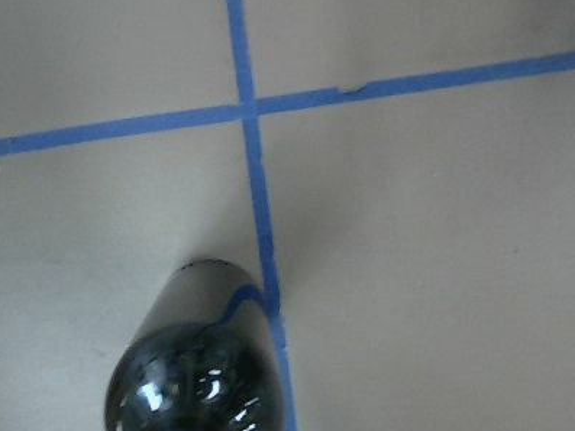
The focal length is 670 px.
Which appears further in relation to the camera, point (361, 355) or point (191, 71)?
point (361, 355)

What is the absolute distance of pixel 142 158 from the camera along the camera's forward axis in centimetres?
39.9

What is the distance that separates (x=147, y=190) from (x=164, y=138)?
0.033 m

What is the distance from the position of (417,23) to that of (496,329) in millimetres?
194

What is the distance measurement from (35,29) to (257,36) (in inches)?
5.04

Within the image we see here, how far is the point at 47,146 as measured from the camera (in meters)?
0.393

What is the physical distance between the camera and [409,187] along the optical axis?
41.3 cm

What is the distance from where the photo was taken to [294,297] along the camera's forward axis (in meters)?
0.418

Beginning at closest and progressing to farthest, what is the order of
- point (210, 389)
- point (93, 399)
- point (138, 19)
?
1. point (210, 389)
2. point (138, 19)
3. point (93, 399)

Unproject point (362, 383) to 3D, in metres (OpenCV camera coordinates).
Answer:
(0.048, 0.107, 0.429)

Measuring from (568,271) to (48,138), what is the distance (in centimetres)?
32.8

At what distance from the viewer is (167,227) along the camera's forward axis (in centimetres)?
40.6

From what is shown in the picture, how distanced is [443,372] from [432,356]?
0.013 metres

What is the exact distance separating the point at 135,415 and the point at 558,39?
32.3 centimetres

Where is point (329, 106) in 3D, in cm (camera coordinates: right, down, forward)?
(2.5, -6.5, 40.3)

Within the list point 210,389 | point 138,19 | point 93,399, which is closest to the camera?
point 210,389

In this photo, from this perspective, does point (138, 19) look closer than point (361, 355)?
Yes

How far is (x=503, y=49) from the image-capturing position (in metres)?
0.405

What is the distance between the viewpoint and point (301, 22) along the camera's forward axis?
1.294 feet

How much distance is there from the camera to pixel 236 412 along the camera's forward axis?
0.818ft

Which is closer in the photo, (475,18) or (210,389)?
(210,389)

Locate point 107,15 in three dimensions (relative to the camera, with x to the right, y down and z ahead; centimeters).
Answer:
(-10.4, -11.6, 38.5)

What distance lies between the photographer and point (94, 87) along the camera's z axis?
0.391 metres
